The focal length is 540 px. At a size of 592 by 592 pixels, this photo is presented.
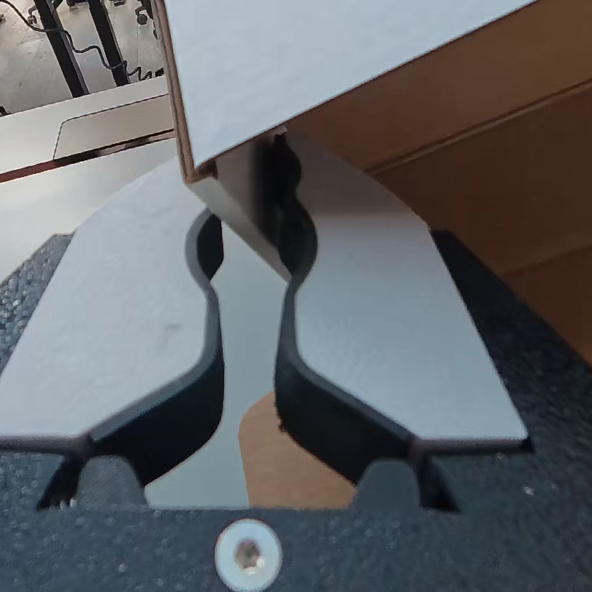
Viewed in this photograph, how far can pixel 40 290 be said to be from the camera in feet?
0.263

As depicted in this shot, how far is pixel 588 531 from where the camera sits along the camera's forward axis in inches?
2.48

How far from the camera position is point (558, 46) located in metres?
0.167

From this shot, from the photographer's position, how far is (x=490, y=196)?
200 millimetres

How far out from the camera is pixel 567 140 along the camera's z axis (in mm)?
200

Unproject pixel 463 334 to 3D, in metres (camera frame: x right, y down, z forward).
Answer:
(0.023, 0.004, 0.080)

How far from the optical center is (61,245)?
0.089m

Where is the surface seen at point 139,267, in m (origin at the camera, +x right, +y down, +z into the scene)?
(-0.025, -0.006, 0.085)

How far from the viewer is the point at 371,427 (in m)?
0.070

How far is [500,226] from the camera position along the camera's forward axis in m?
0.198

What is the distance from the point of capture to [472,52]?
0.526 feet
